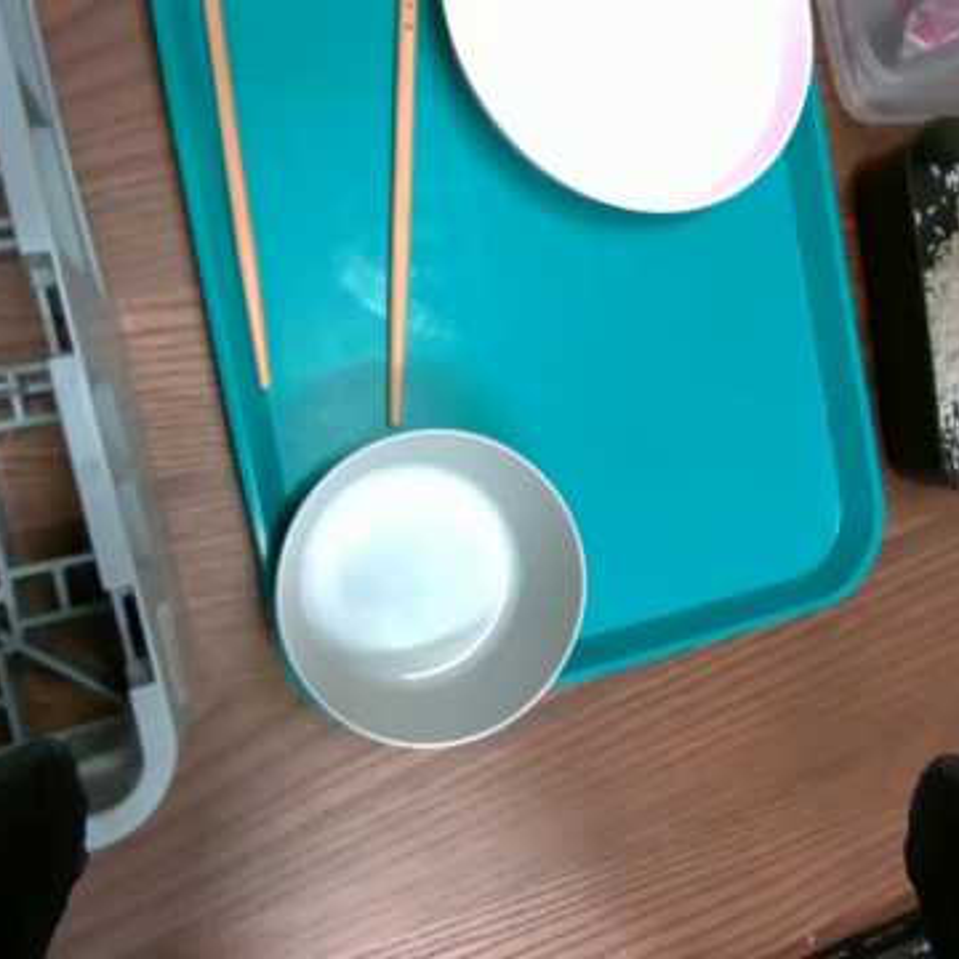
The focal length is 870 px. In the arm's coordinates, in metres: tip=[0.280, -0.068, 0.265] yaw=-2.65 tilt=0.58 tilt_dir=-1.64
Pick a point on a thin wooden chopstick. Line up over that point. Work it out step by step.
Thin wooden chopstick: pixel (241, 235)
Where the gripper would land: (285, 588)
Offset right in the picture ≈ -0.017 m
Offset up in the picture ≈ 0.137 m
Picture right, in the arm's axes = (cos(yaw), sin(yaw)) = (cos(-2.65), sin(-2.65)) = (-0.882, -0.472)
Picture up, in the arm's axes = (-sin(yaw), cos(yaw)) = (0.472, -0.882)
Move = offset right × picture right + offset up × picture up = -0.017 × (-0.882, -0.472) + 0.137 × (0.472, -0.882) = (0.080, -0.113) m
New position = tip + move = (0.280, -0.068) + (0.080, -0.113) = (0.360, -0.181) m
Distance to move = √(0.080² + (-0.113)²) = 0.138 m
Lined up before the move (within 0.02 m)? 0.138 ≥ 0.02, so no
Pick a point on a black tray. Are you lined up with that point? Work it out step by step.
Black tray: pixel (904, 201)
Where the gripper would land: (285, 588)
Offset right in the picture ≈ 0.291 m
Offset up in the picture ≈ 0.182 m
Picture right, in the arm's axes = (cos(yaw), sin(yaw)) = (cos(-2.65), sin(-2.65)) = (-0.882, -0.472)
Picture up, in the arm's axes = (-sin(yaw), cos(yaw)) = (0.472, -0.882)
Move = offset right × picture right + offset up × picture up = 0.291 × (-0.882, -0.472) + 0.182 × (0.472, -0.882) = (-0.171, -0.298) m
New position = tip + move = (0.280, -0.068) + (-0.171, -0.298) = (0.109, -0.366) m
Distance to move = √((-0.171)² + (-0.298)²) = 0.344 m
Lined up (within 0.02 m)? 0.344 ≥ 0.02, so no
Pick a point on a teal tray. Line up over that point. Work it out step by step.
Teal tray: pixel (638, 342)
Where the gripper would land: (285, 588)
Offset right in the picture ≈ 0.162 m
Offset up in the picture ≈ 0.108 m
Picture right, in the arm's axes = (cos(yaw), sin(yaw)) = (cos(-2.65), sin(-2.65)) = (-0.882, -0.472)
Picture up, in the arm's axes = (-sin(yaw), cos(yaw)) = (0.472, -0.882)
Move = offset right × picture right + offset up × picture up = 0.162 × (-0.882, -0.472) + 0.108 × (0.472, -0.882) = (-0.092, -0.172) m
New position = tip + move = (0.280, -0.068) + (-0.092, -0.172) = (0.188, -0.240) m
Distance to move = √((-0.092)² + (-0.172)²) = 0.195 m
Lined up before the move (within 0.02 m)? 0.195 ≥ 0.02, so no
